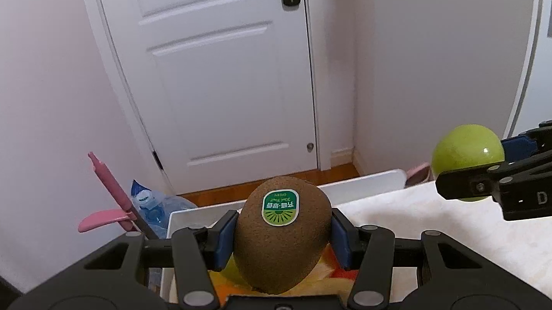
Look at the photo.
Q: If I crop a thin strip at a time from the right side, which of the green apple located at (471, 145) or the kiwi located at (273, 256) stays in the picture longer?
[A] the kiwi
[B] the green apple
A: A
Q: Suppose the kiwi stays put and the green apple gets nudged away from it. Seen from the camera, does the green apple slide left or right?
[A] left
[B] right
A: B
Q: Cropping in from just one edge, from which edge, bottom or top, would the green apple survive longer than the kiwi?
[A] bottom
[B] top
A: A
